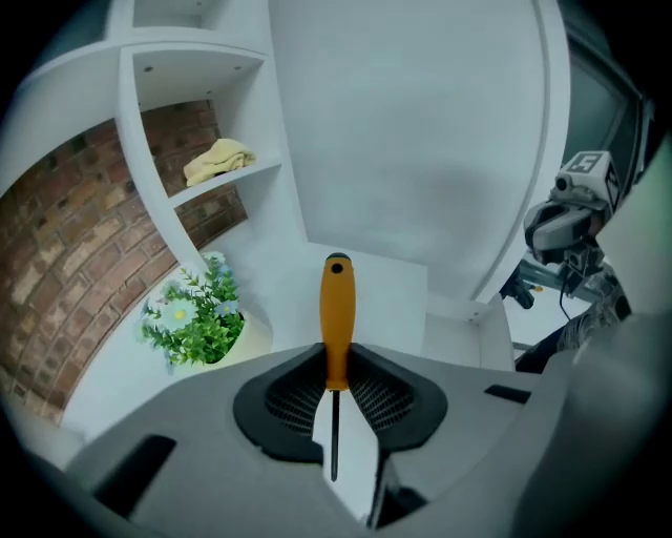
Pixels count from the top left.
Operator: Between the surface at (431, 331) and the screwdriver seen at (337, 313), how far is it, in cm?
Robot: Approximately 40.6cm.
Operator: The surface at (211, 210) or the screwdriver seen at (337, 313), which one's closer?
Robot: The screwdriver seen at (337, 313).
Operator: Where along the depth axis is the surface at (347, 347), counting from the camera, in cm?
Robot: Approximately 10.2cm.
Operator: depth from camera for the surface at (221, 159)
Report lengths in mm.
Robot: Approximately 217mm.
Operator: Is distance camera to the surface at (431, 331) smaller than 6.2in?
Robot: No.
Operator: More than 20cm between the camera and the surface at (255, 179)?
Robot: Yes.
